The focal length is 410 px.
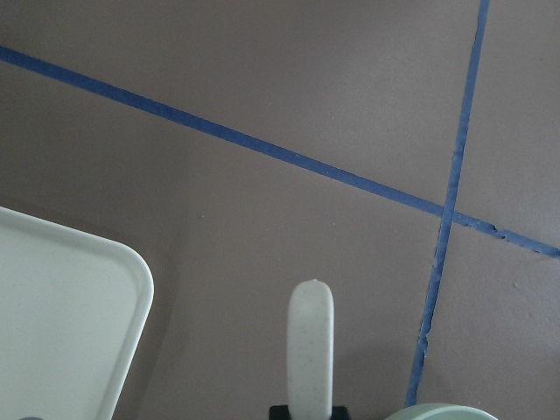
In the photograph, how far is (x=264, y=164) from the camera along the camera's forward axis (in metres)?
0.31

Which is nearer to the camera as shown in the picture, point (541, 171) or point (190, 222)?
point (190, 222)

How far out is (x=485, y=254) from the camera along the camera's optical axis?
0.36 m

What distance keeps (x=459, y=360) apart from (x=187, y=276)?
232 millimetres

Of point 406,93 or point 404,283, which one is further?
point 406,93

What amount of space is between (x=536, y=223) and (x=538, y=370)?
130 millimetres

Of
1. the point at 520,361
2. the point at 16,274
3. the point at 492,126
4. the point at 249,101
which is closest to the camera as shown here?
the point at 16,274

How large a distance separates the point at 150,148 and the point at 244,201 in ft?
0.25

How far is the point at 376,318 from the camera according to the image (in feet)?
1.05

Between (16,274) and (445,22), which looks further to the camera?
(445,22)

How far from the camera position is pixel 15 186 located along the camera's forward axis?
0.27 meters

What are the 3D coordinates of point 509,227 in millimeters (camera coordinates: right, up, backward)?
(207, -13, -366)

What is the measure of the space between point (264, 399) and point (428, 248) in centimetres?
17.8

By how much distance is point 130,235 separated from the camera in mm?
282

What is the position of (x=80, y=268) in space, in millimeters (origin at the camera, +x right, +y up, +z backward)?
(-132, -37, -269)

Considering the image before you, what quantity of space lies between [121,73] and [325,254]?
20.3 centimetres

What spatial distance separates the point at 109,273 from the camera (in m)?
0.27

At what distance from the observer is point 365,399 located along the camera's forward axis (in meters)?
0.31

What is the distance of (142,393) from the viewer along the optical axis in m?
0.27

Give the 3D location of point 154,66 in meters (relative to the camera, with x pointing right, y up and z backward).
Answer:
(-0.093, 0.108, -0.301)

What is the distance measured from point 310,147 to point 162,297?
0.522ft

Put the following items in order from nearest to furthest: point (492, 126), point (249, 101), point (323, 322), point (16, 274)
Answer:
point (323, 322) → point (16, 274) → point (249, 101) → point (492, 126)

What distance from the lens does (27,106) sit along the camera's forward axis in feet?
0.91
